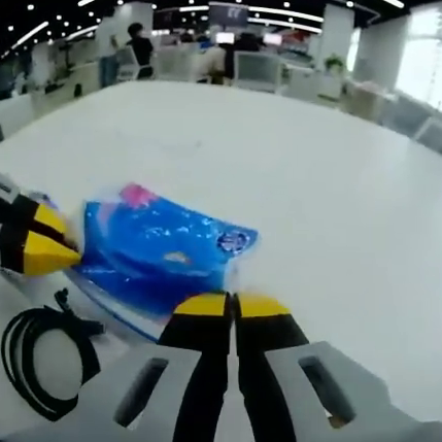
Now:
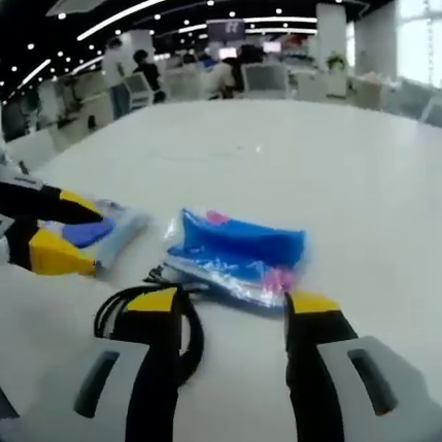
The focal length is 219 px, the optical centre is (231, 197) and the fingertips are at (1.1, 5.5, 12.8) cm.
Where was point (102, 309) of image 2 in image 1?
[10, 327]
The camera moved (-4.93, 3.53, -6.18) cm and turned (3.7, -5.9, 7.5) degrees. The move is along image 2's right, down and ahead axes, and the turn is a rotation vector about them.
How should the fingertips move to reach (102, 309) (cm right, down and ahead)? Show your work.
In image 1: (10, 327)
Lens distortion: too large to triangulate
Depth ≈ 17.2 cm
Right of the camera ≈ -13.0 cm
Down from the camera ≈ 11.4 cm
From the fingertips = (right, down, depth) - fingertips = (-13.0, 11.4, 17.2) - (1.1, 5.5, 12.8) = (-14.1, 5.9, 4.4) cm
Between the fingers? no
